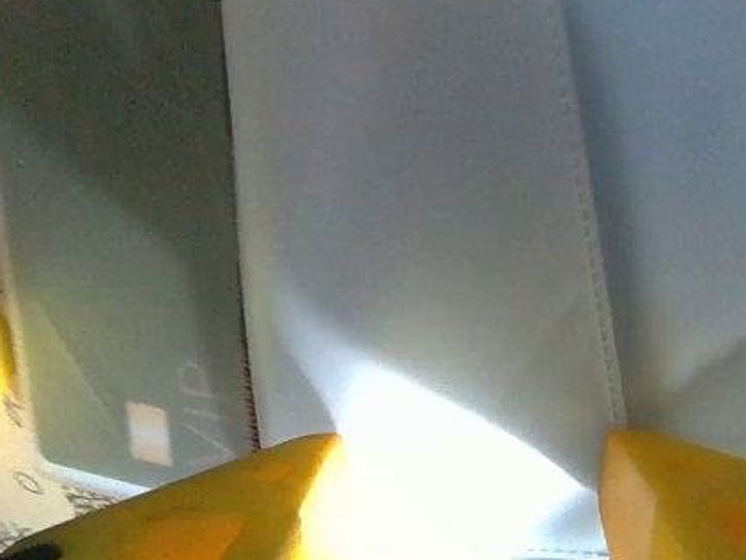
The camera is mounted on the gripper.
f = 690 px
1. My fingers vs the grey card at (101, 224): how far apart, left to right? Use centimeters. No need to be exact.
Probably 6 centimeters left.
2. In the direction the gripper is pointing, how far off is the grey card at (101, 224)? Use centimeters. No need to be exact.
About 3 centimeters along the axis.
